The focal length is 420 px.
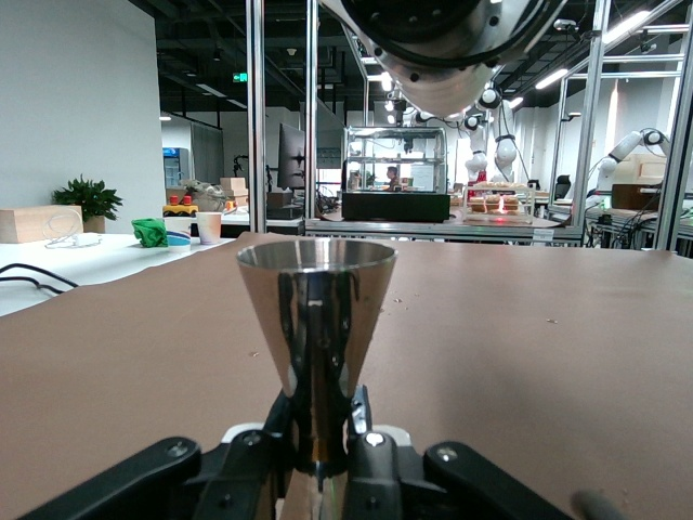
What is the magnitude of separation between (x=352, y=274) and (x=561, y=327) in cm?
48.7

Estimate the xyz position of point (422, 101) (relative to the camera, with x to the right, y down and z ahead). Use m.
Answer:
(0.061, -0.136, 0.348)

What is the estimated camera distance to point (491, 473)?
103mm

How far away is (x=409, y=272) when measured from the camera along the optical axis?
811 mm

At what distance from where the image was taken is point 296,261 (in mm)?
137

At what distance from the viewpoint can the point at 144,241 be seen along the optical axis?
1.11 m

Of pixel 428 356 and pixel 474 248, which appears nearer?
pixel 428 356

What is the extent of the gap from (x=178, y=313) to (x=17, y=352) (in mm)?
170

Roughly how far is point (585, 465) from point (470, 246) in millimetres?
941

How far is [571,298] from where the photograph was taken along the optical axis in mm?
649

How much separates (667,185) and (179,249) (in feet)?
4.29

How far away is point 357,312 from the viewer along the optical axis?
0.11 metres

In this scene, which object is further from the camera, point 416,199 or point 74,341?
point 416,199

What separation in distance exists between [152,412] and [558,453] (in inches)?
11.18

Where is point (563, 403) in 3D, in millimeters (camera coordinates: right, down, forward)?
(170, 110, 331)

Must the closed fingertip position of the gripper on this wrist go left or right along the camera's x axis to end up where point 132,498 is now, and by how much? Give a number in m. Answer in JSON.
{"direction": "left", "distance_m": 0.039}

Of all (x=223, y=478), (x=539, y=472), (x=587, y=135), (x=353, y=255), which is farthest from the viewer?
(x=587, y=135)

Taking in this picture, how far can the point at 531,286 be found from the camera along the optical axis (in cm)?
71.7

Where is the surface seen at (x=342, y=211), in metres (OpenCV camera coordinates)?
(-0.032, -0.236, 1.874)

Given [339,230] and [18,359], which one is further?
[339,230]

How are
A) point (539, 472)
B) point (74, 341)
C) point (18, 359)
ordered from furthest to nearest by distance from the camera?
point (74, 341), point (18, 359), point (539, 472)

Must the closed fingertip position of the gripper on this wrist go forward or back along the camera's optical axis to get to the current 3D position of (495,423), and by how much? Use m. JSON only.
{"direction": "forward", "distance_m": 0.138}

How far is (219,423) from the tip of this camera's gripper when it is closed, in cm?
16.3

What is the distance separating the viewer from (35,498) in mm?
224

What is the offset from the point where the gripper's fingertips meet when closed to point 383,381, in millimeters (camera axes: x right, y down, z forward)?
(40, 39, 199)

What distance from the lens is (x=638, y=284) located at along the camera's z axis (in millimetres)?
748

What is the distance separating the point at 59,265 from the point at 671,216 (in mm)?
1509
